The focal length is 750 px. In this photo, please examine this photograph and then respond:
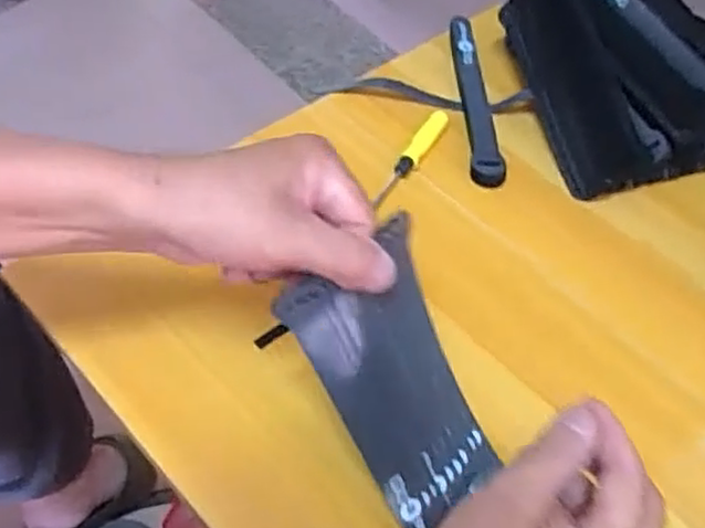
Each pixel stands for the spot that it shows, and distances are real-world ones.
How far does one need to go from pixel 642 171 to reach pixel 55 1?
1.303 m

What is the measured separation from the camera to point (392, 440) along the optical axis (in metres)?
0.417

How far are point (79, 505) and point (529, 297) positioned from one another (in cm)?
55.6

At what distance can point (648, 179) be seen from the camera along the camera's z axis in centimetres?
61.7

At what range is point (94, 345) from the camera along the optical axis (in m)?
0.479

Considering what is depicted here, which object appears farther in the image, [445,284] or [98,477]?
[98,477]

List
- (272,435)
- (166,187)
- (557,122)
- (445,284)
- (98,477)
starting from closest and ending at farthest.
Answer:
(166,187)
(272,435)
(445,284)
(557,122)
(98,477)

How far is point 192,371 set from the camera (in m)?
0.476

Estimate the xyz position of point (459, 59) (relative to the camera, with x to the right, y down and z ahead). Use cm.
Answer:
(9.5, -18.3, 67.7)

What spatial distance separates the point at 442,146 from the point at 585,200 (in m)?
0.124

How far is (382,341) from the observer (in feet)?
1.330

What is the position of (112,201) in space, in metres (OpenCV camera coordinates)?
(-0.109, -0.028, 0.339)

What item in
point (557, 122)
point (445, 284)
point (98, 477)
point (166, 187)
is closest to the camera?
point (166, 187)

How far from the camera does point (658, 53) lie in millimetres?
613

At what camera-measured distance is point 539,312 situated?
0.556 m

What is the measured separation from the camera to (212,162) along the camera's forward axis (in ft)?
1.146

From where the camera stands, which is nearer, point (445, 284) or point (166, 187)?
point (166, 187)

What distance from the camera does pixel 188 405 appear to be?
0.463 meters

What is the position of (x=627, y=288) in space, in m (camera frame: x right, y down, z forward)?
(0.207, 0.019, 0.571)

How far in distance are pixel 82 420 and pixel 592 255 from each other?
0.524m

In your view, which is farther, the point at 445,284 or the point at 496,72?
the point at 496,72

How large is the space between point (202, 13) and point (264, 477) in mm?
1293

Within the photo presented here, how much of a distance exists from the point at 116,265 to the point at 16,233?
0.569ft
